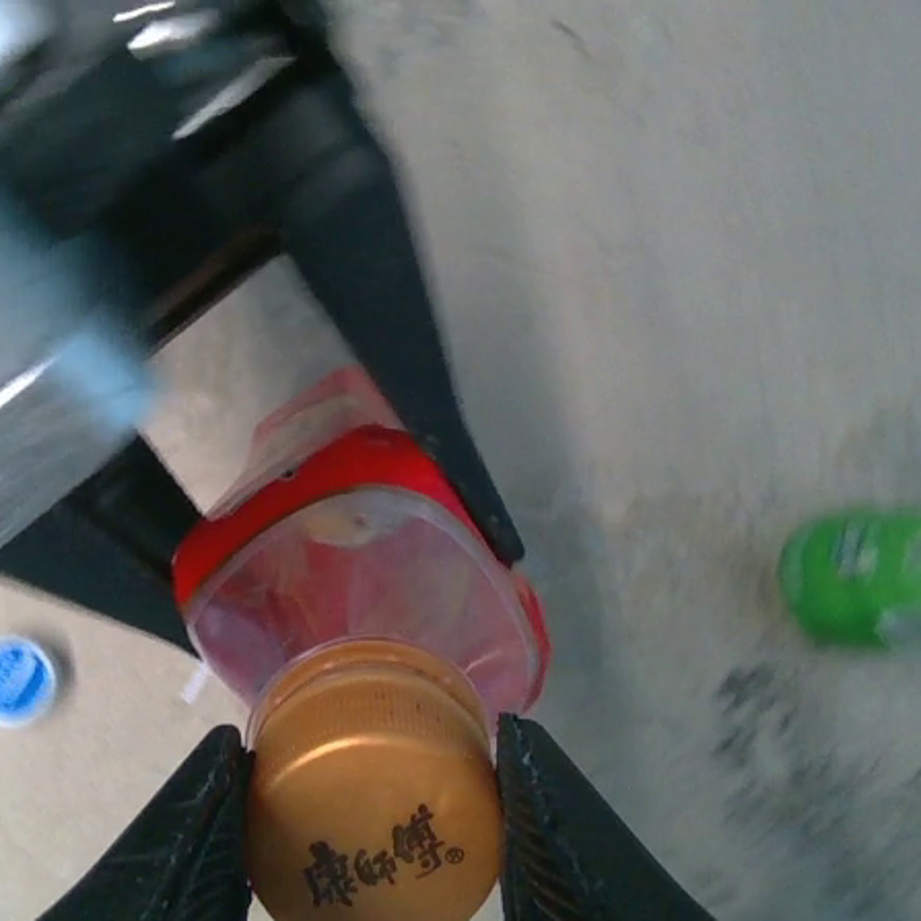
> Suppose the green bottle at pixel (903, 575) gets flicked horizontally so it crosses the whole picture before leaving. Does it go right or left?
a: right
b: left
b
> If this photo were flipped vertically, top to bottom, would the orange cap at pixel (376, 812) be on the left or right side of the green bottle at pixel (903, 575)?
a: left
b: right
a
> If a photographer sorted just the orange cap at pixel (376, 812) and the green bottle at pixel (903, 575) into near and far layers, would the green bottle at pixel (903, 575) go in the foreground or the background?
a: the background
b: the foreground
a
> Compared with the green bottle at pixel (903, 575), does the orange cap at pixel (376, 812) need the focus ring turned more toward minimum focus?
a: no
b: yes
b
